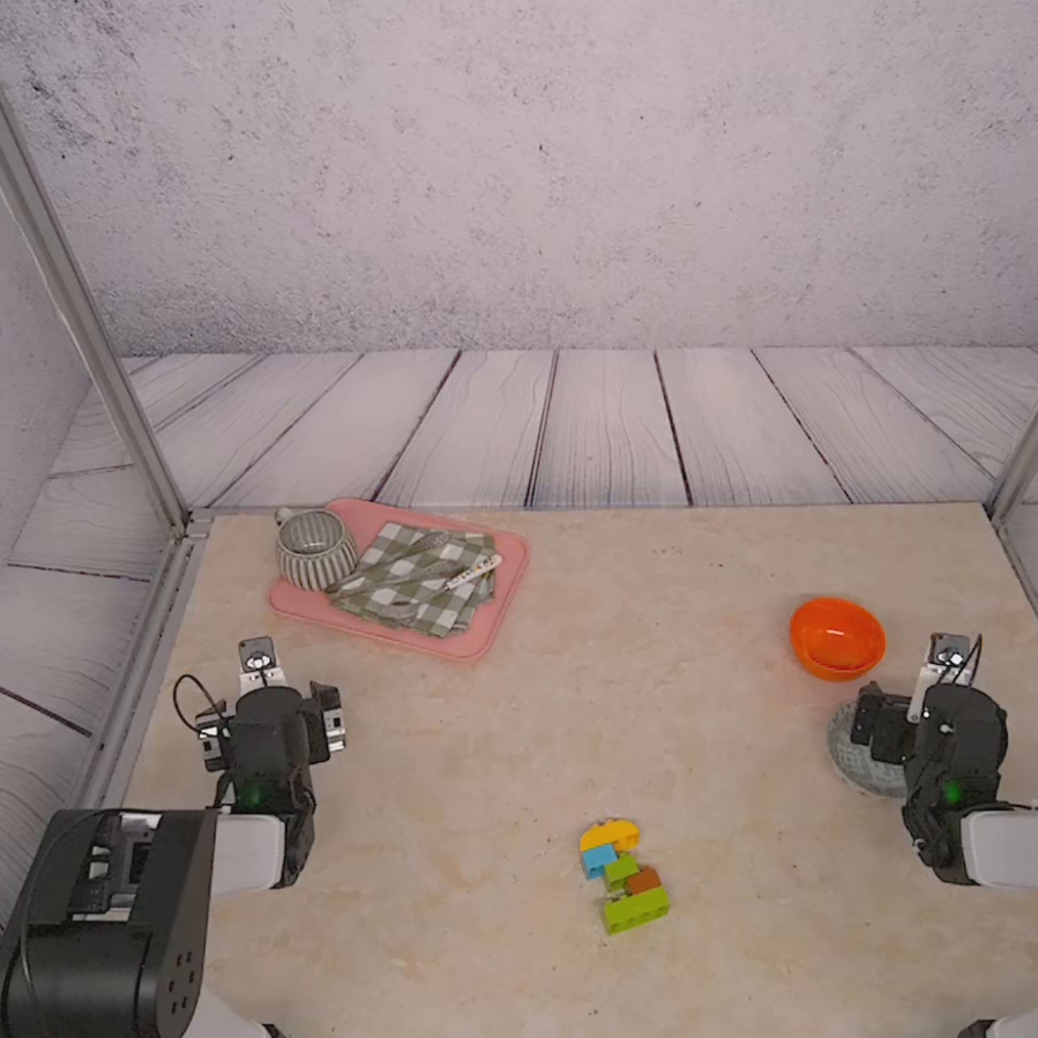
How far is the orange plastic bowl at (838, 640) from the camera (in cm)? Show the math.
Opposite edges: (838, 597), (838, 682)
True size ≈ 10.7 cm
Apparent size = 682 − 597 = 85 px
Focal length ≈ 870 px
Depth = focal length × true size ÷ apparent size = 870 × 10.7 ÷ 85 = 109.5 cm
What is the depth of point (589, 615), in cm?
112.4
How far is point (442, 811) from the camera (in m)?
0.949
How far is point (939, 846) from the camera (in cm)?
71.0
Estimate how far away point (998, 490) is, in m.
1.237
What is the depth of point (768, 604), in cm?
112.8
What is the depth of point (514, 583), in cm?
114.1
